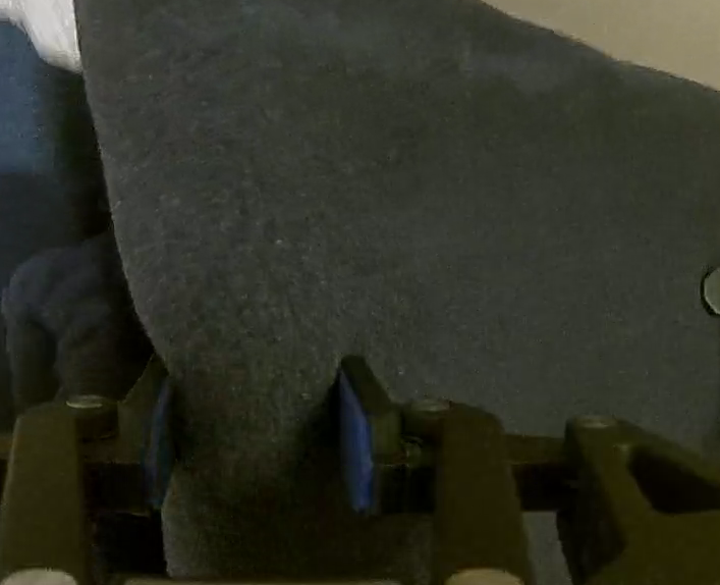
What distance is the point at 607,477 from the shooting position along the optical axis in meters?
0.085

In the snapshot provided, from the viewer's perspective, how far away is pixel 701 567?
0.066m

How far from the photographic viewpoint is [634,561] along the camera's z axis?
6.9 centimetres

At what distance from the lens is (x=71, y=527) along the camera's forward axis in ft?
0.238

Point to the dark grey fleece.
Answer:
(379,168)

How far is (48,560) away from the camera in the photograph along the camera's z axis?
6.7 centimetres

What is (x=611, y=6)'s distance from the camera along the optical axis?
1.266 metres
